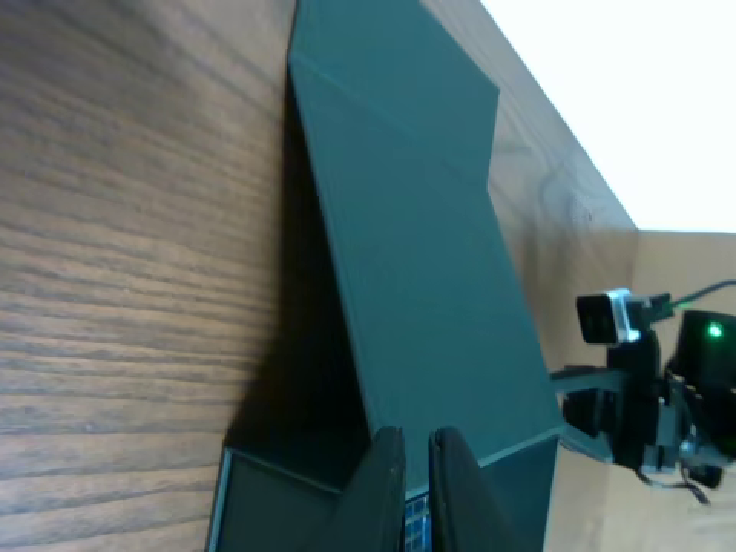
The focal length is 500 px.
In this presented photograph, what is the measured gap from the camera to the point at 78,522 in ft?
0.552

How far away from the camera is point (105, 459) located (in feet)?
0.567

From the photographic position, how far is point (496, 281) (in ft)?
1.014

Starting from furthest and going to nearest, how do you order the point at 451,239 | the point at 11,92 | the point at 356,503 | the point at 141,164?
the point at 451,239 → the point at 141,164 → the point at 11,92 → the point at 356,503

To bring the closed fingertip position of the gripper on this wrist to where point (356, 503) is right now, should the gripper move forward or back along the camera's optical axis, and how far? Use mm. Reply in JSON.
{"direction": "back", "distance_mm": 30}

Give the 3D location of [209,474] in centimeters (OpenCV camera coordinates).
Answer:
(-6.2, 7.9, 20.5)

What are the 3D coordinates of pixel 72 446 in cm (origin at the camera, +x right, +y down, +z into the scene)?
(-9.1, 5.3, 16.5)

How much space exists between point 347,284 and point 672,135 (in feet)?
1.833

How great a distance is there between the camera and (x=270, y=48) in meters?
0.209

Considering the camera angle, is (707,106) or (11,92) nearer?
(11,92)

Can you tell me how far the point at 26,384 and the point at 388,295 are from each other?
120mm

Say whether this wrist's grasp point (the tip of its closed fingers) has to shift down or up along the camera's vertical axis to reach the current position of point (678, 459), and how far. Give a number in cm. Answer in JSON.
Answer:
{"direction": "down", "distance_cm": 9.7}

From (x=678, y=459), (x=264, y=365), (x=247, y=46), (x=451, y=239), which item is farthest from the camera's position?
(x=678, y=459)

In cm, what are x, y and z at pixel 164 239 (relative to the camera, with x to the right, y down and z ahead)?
(-7.0, -1.3, 18.1)

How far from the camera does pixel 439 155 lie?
314 mm

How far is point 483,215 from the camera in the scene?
1.123 ft

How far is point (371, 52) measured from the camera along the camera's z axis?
25.6 centimetres

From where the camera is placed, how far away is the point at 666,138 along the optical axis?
569 millimetres

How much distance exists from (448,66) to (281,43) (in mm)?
141

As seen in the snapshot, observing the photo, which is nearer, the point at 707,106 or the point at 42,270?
the point at 42,270

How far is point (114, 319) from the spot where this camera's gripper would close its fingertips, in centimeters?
12.0

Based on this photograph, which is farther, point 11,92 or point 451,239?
point 451,239

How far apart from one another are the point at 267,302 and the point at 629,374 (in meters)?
0.275

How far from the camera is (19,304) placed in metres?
0.151

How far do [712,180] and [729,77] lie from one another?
0.266m

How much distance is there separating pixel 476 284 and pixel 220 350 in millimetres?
145

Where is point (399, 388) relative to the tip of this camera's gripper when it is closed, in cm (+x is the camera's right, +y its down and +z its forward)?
(0.3, 0.8, 9.0)
